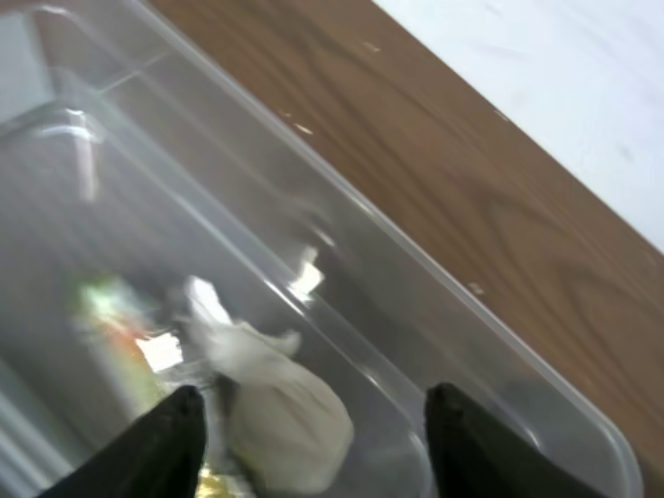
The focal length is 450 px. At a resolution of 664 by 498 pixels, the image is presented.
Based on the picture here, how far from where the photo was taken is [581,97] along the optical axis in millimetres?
355

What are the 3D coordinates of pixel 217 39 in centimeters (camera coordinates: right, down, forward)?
(-8.4, -15.3, 32.5)

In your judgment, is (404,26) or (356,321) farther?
(404,26)

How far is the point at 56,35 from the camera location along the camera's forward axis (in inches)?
8.01

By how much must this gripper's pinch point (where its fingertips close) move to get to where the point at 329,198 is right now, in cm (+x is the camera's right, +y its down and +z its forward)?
(0.4, -5.4, 8.1)

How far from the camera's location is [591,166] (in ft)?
1.26

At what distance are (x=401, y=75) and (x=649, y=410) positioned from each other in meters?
0.31

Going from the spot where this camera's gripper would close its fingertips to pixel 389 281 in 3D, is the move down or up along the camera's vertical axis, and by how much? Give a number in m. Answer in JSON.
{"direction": "up", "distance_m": 0.020}

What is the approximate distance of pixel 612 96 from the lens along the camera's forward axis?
34.1 centimetres

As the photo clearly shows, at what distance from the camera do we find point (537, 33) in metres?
0.35

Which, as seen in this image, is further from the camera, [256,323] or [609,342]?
[609,342]

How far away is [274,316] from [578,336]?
221mm

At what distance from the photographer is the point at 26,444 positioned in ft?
0.60

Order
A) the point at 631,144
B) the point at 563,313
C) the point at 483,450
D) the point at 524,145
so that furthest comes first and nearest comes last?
the point at 524,145 → the point at 631,144 → the point at 563,313 → the point at 483,450

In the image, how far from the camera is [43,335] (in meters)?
0.20

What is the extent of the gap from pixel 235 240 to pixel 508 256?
198 mm

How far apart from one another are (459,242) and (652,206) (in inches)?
7.09

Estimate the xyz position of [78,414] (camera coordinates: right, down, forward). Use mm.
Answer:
(-113, 73, 192)

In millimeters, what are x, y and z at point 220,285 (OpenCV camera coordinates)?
(-61, 20, 241)

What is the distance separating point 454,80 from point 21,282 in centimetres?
36.2

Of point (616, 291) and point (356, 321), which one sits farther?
point (616, 291)

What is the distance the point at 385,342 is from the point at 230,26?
10.26 inches

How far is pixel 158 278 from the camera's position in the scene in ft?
0.76

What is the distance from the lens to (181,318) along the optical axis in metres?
0.23

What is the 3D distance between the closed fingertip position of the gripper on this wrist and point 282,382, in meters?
0.10

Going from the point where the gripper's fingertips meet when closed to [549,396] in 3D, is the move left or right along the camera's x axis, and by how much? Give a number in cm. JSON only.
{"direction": "right", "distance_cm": 8.6}

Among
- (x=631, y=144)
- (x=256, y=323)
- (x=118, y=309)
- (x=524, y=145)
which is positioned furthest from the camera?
(x=524, y=145)
